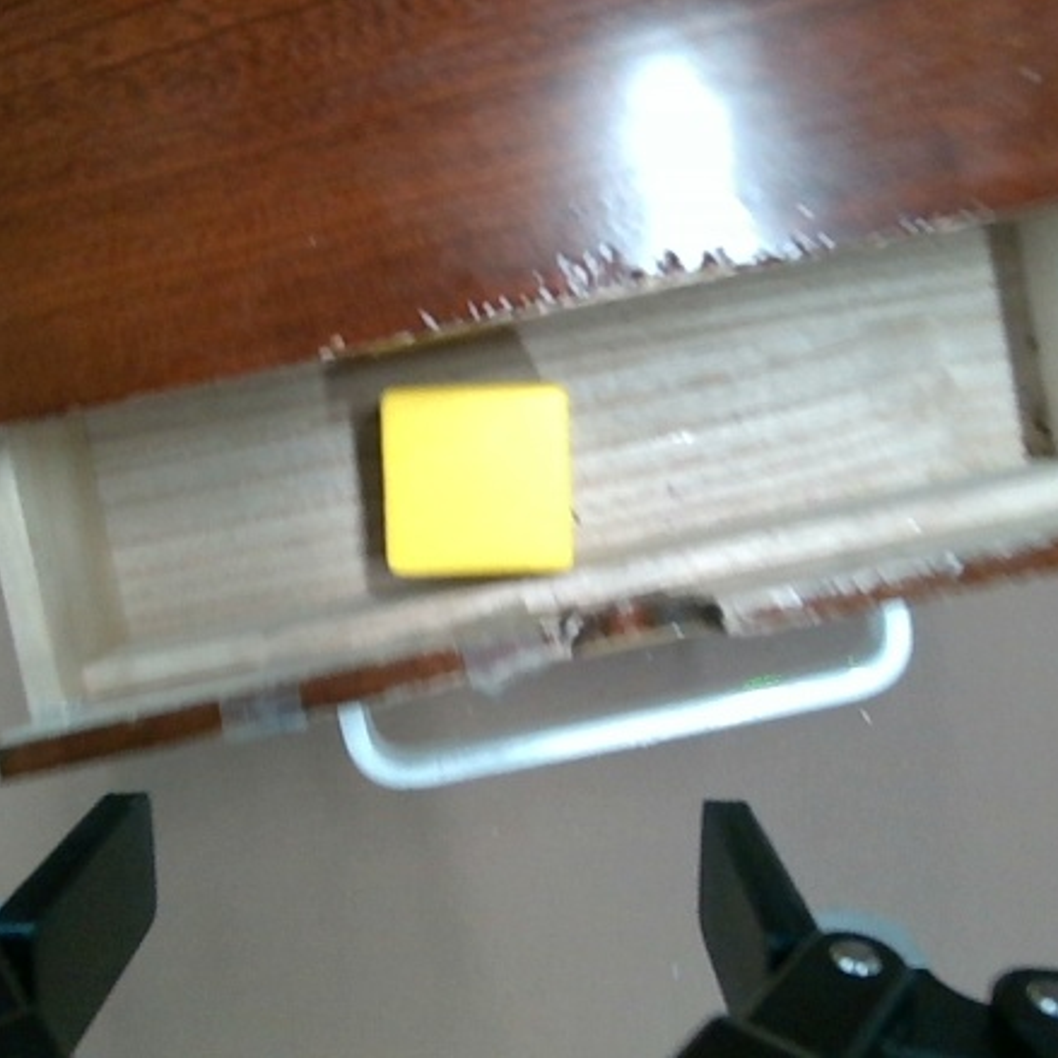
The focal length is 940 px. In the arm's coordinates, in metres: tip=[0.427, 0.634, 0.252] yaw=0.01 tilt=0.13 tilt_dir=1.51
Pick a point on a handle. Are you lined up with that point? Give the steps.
Handle: pixel (398, 767)
Where the gripper would land: (446, 749)
Error right in the image ≈ -0.015 m
Error up in the image ≈ -0.020 m
Image right, in the arm's axes = (cos(yaw), sin(yaw)) = (cos(0.01), sin(0.01)) = (1.000, 0.010)
Image up, in the arm's axes = (-sin(yaw), cos(yaw)) = (-0.010, 1.000)
Move = error right × image right + error up × image up = -0.015 × (1.000, 0.010) + (-0.020) × (-0.010, 1.000) = (-0.015, -0.020) m
New position = tip + move = (0.427, 0.634) + (-0.015, -0.020) = (0.412, 0.614) m
Distance to move = √((-0.015)² + (-0.020)²) = 0.025 m
Lined up (within 0.02 m)? 0.025 ≥ 0.02, so no
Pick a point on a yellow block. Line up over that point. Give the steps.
Yellow block: pixel (478, 454)
Where the gripper would land: (446, 749)
Error right in the image ≈ 0.009 m
Error up in the image ≈ 0.068 m
Image right, in the arm's axes = (cos(yaw), sin(yaw)) = (cos(0.01), sin(0.01)) = (1.000, 0.010)
Image up, in the arm's axes = (-sin(yaw), cos(yaw)) = (-0.010, 1.000)
Move = error right × image right + error up × image up = 0.009 × (1.000, 0.010) + 0.068 × (-0.010, 1.000) = (0.008, 0.068) m
New position = tip + move = (0.427, 0.634) + (0.008, 0.068) = (0.435, 0.702) m
Distance to move = √(0.008² + 0.068²) = 0.068 m
Already lined up (within 0.02 m)? 0.068 ≥ 0.02, so no
